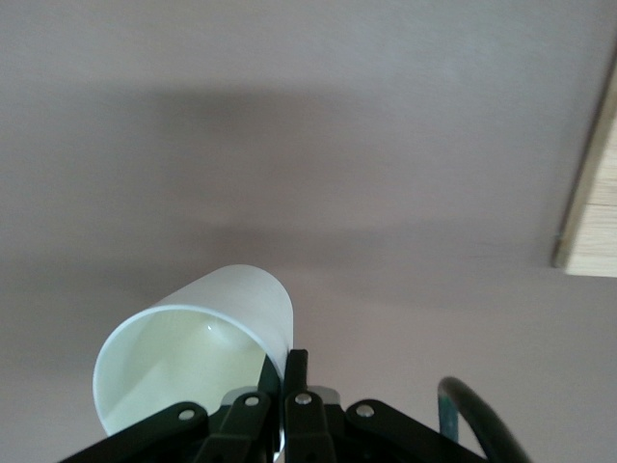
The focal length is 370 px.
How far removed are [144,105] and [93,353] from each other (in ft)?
0.757

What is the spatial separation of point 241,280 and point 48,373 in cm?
29.3

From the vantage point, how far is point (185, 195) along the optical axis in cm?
28.0

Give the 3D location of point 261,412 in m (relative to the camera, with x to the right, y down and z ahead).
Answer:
(-0.015, 0.054, 0.111)

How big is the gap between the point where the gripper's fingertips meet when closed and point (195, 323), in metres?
0.063

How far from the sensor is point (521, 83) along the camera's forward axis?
24.2cm

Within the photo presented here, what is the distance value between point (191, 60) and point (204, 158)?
0.065 m

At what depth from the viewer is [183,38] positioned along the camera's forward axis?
240 mm

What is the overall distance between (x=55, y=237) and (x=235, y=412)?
0.870ft

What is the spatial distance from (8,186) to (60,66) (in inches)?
4.11

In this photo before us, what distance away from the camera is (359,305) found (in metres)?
0.309

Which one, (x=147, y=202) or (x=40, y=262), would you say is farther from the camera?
(x=40, y=262)

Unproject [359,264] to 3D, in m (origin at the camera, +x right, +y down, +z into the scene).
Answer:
(0.038, 0.025, 0.295)

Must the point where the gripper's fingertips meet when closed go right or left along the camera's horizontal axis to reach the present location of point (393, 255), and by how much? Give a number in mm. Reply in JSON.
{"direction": "right", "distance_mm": 76}

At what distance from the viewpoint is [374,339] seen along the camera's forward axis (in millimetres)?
320

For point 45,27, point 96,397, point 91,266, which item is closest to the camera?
point 96,397

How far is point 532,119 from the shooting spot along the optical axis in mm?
250

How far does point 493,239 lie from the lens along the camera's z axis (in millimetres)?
283

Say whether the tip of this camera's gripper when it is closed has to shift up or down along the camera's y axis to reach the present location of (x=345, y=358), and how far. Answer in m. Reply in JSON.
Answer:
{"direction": "down", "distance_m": 0.051}

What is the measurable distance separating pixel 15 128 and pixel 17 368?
0.229 metres

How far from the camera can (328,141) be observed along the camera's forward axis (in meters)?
0.261

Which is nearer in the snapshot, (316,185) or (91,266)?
(316,185)

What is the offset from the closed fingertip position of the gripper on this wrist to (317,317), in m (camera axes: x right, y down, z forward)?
(0.017, 0.012, 0.151)

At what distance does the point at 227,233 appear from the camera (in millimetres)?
290

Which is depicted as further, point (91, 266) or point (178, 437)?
point (91, 266)

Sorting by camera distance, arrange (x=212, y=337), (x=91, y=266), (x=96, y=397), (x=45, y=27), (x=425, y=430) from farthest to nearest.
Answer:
(x=91, y=266), (x=45, y=27), (x=212, y=337), (x=96, y=397), (x=425, y=430)

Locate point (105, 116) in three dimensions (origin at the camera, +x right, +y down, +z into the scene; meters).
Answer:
(-0.144, -0.082, 0.260)
